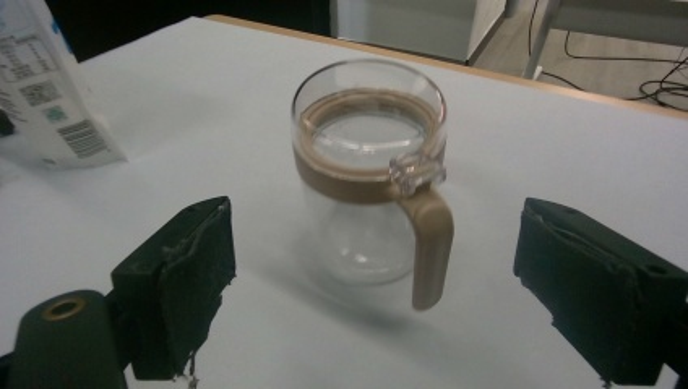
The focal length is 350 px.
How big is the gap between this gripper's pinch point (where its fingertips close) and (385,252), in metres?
0.134

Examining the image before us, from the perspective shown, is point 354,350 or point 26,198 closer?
point 354,350

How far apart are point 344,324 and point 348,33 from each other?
1.834 meters

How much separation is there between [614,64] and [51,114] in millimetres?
2144

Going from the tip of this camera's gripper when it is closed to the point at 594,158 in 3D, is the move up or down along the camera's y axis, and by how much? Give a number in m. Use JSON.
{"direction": "up", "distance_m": 0.037}

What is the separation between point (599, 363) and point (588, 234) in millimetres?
25

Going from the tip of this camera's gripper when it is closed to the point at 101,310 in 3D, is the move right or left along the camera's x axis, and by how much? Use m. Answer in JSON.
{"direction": "left", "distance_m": 0.050}

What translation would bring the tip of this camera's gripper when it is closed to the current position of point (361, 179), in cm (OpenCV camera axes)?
(0.0, -1.4, 5.5)

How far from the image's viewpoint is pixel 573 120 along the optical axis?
332 millimetres

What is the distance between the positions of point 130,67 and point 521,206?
1.601 ft

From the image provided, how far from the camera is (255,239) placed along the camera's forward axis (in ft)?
0.838

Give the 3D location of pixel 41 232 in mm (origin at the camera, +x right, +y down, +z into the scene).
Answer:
(-232, 30, 269)

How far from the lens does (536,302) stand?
210mm

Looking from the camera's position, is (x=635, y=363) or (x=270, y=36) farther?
(x=270, y=36)

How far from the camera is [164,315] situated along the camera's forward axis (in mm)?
65

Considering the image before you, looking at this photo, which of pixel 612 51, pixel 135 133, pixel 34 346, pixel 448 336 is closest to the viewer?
pixel 34 346

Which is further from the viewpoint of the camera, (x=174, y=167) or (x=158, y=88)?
(x=158, y=88)

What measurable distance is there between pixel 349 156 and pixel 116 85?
1.310 feet

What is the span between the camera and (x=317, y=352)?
198 millimetres

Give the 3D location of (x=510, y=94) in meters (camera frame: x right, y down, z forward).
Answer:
(0.175, -0.104, 0.369)

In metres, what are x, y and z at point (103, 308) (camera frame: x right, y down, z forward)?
(-0.041, 0.020, 0.060)

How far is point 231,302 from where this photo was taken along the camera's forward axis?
221 millimetres

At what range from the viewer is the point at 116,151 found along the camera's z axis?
32.1 centimetres

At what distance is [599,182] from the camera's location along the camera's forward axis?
27.6 cm

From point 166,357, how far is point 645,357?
0.088 metres

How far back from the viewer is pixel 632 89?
1.524m

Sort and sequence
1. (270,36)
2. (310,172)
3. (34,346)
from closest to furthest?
(34,346) < (310,172) < (270,36)
